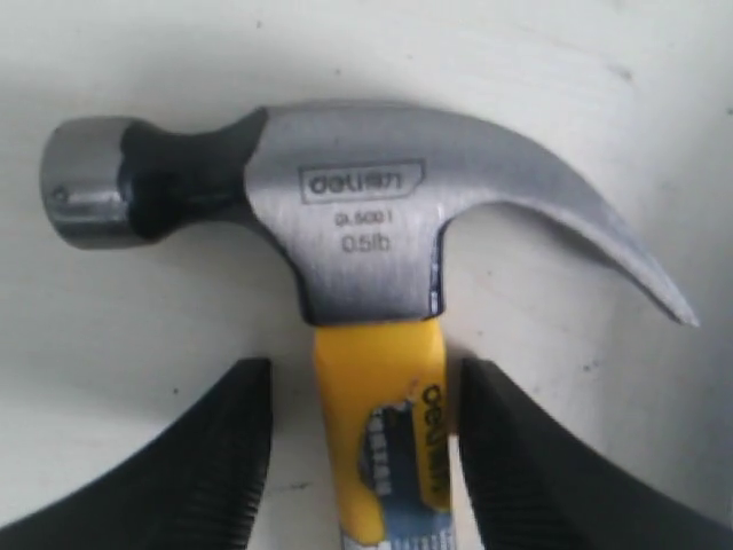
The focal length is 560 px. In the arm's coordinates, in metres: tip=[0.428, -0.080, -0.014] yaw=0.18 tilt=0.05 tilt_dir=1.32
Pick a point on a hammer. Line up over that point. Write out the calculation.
Hammer: at (355, 188)
Where the gripper would land: (372, 400)
Gap right in the image ~ -0.003 m
Gap up in the image ~ 0.049 m
Image right, in the arm's axes = (cos(yaw), sin(yaw)) = (cos(0.18), sin(0.18)) = (0.984, 0.179)
Image up, in the arm's axes = (-sin(yaw), cos(yaw)) = (-0.179, 0.984)
Move = gap right * image right + gap up * image up = -0.003 * (0.984, 0.179) + 0.049 * (-0.179, 0.984) = (-0.012, 0.048) m
Target = tip + move = (0.428, -0.080) + (-0.012, 0.048) = (0.416, -0.032) m
Distance to move = sqrt((-0.012)**2 + 0.048**2) = 0.049 m
Lined up before the move (within 0.02 m)? 0.049 >= 0.02, so no
